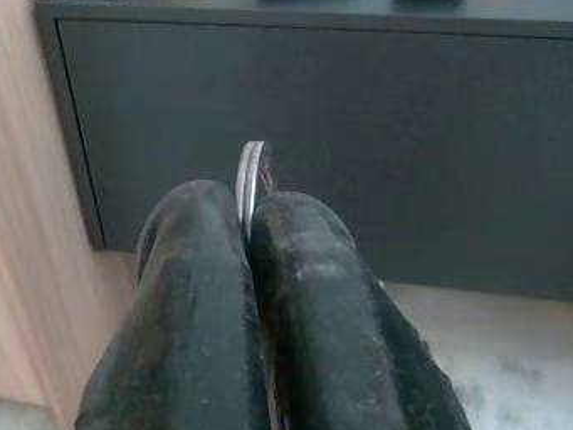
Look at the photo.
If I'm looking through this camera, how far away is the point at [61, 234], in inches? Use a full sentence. Along the camera's viewing axis, the point at [61, 234] is 31.1 inches out.
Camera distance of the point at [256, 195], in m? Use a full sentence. The distance between the lens and the point at [256, 195] is 0.095 metres.
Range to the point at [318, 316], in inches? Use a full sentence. The z-distance from the camera to the point at [318, 316] is 2.6 inches.
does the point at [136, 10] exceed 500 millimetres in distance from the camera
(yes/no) yes
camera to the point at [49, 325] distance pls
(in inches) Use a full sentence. The point at [49, 325] sits 30.9 inches from the camera.
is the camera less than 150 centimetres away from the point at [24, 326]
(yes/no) yes
